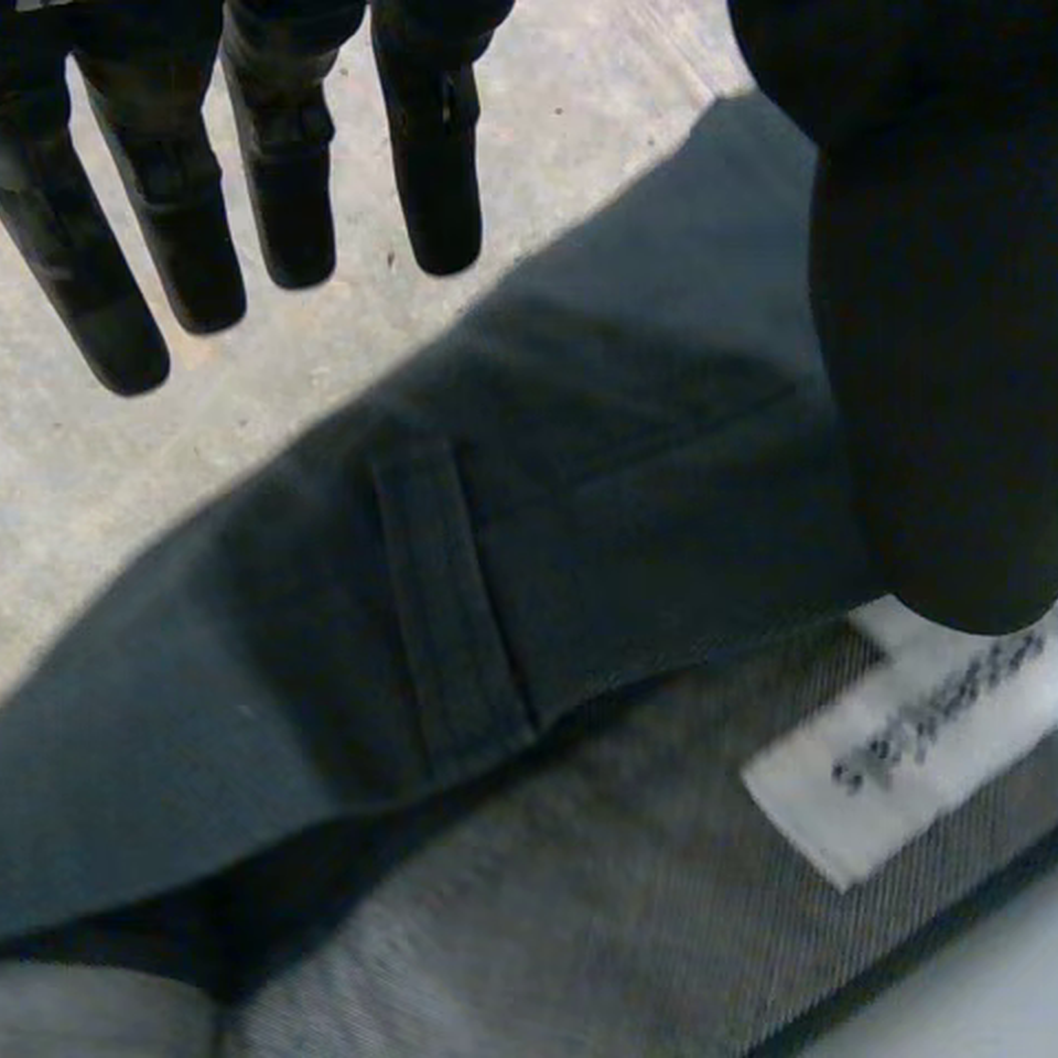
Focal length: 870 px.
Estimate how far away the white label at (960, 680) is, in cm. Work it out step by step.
Actual size ≈ 2.1 cm
Opposite edges: (904, 608), (1019, 756)
Size in the image = √((1019 − 904)² + (756 − 608)²) = 187 px
Depth = focal length × actual size ÷ size in the image = 870 × 2.1 ÷ 187 = 9.8 cm
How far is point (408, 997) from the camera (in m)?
0.11
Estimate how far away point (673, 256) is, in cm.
16.7
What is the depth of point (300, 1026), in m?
0.11
